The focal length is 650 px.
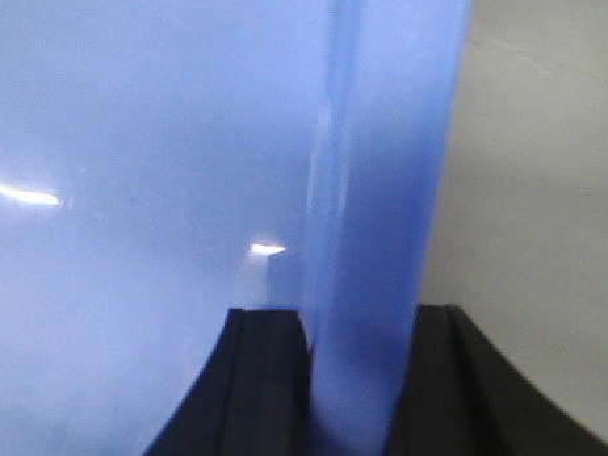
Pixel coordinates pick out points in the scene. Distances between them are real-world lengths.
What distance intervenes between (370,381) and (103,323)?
0.365 feet

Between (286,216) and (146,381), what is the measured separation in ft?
0.200

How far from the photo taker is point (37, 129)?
175mm

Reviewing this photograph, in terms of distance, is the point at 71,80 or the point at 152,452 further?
the point at 71,80

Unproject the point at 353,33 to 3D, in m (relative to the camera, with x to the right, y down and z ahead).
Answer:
(0.007, -0.028, 0.091)

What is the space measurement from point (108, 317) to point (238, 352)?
97 millimetres

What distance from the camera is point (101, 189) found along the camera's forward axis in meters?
0.177

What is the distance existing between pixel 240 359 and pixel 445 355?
3.0 centimetres

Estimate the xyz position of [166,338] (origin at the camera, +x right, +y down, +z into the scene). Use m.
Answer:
(-0.038, 0.030, 0.184)

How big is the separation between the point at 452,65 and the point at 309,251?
0.294 feet

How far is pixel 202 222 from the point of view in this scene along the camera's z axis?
177 millimetres

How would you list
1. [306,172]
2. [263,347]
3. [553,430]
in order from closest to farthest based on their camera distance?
[553,430], [263,347], [306,172]

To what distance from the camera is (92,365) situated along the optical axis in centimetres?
18.8

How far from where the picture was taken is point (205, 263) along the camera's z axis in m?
0.179

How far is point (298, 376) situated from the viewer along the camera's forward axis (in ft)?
0.309

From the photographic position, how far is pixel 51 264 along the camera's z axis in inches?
7.21

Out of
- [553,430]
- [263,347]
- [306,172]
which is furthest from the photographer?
[306,172]

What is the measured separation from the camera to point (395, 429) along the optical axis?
0.087 metres

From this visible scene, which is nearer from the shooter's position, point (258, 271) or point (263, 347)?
point (263, 347)

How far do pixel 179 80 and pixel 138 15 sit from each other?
19 millimetres

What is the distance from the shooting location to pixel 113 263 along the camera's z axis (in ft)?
0.595

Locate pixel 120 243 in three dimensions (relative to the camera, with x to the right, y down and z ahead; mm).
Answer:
(-50, 4, 180)

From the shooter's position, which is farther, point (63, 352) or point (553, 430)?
point (63, 352)
